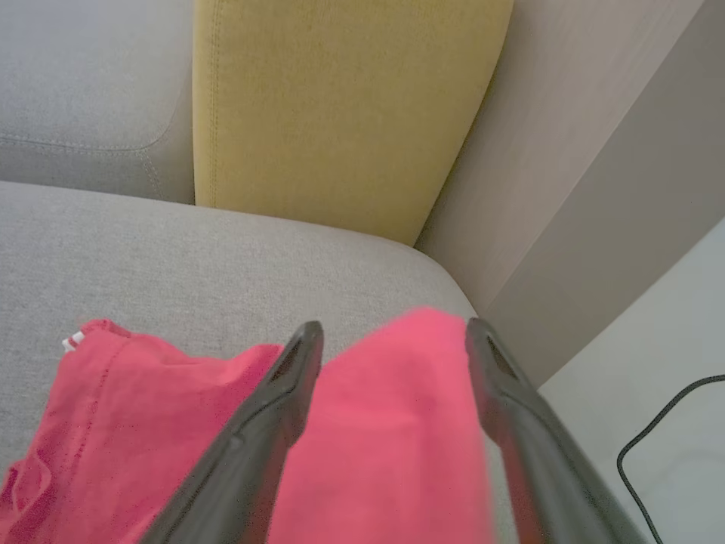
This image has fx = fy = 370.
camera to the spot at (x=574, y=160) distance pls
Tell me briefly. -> Somewhere near 337 millimetres.
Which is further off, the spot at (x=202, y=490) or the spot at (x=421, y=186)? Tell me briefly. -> The spot at (x=421, y=186), I'd say.
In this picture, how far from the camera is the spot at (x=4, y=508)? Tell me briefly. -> Looks like 135 millimetres.
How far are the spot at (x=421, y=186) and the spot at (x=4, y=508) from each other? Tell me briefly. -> Just about 448 millimetres.
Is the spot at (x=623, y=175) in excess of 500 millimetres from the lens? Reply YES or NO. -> NO.
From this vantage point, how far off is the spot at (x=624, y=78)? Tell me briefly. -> The spot at (x=624, y=78) sits about 296 millimetres away.
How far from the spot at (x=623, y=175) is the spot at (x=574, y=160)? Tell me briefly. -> It comes to 48 millimetres.
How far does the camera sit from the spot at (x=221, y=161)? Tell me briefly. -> Its depth is about 432 millimetres.
